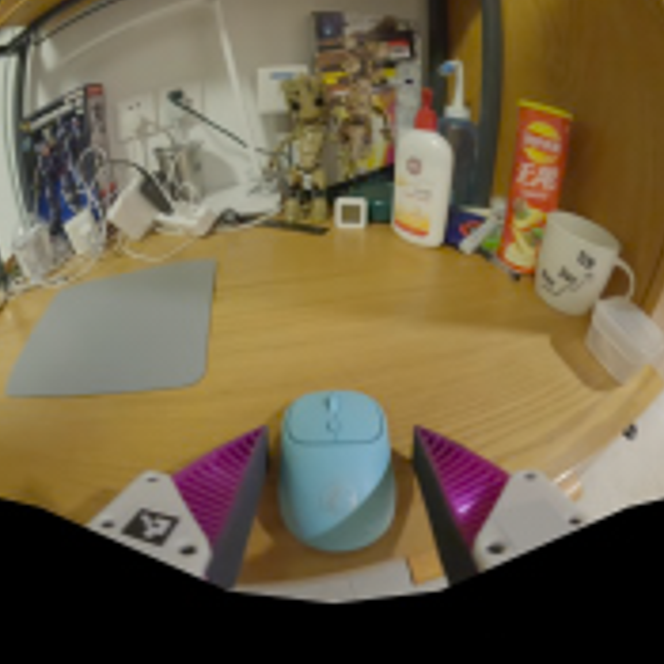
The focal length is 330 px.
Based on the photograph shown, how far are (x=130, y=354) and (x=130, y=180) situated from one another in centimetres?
46.1

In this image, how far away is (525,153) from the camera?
0.278 m

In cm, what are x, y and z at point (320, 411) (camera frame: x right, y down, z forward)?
(-0.7, 4.8, 19.6)

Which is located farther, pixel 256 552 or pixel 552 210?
pixel 552 210

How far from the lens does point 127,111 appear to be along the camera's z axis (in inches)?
16.88

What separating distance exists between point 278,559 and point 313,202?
45.4 cm

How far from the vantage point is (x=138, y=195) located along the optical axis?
1.409ft

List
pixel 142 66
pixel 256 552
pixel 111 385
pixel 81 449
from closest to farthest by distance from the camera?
pixel 256 552 < pixel 81 449 < pixel 111 385 < pixel 142 66

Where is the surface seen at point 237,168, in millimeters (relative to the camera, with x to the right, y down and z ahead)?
(-185, -311, 568)

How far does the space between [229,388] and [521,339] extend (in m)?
0.259

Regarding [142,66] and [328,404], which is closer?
[328,404]

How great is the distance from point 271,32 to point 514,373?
0.644 metres

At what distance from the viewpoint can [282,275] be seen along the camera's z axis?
36.7 centimetres

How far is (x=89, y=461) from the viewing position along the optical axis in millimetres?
182

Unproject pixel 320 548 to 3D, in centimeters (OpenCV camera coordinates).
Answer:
(-0.6, 11.1, 14.3)

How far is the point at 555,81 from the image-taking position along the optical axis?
0.823 feet

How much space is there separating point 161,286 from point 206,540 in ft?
1.132

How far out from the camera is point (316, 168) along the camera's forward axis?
0.463 meters

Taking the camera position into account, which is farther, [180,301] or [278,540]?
[180,301]

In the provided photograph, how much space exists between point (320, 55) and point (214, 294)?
16.81 inches

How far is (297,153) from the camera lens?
47.5 centimetres

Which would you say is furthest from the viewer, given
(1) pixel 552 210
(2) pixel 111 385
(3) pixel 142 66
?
(3) pixel 142 66

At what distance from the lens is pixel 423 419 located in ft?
0.723
